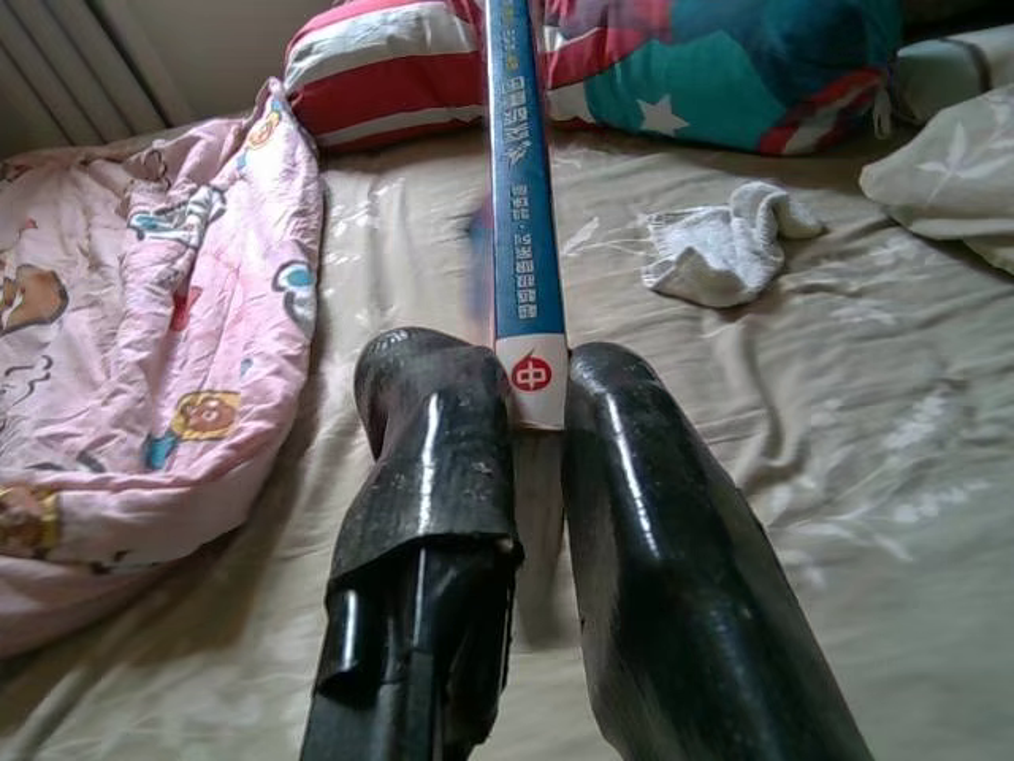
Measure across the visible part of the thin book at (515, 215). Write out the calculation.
Actual span ≈ 1.0 cm
Edge pixels: (491, 217), (551, 213)
Span in pixels = sqrt((551 - 491)^2 + (217 - 213)^2) = 60 px
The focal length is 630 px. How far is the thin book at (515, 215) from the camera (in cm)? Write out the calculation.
Depth = focal length * actual span / span in pixels = 630 * 1.0 / 60 = 10.5 cm
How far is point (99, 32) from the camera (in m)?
1.22
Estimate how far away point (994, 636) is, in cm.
34.7
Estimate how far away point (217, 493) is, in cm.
46.5
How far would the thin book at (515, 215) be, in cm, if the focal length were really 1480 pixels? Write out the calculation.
Depth = focal length * actual span / span in pixels = 1480 * 1.0 / 60 = 24.7 cm
